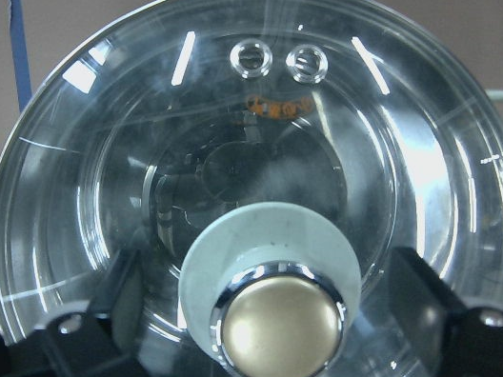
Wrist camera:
**How far are the pincers' tips from the pale knob seen at (277, 316)?
a) 1.9 in
b) 0.9 in**
b)

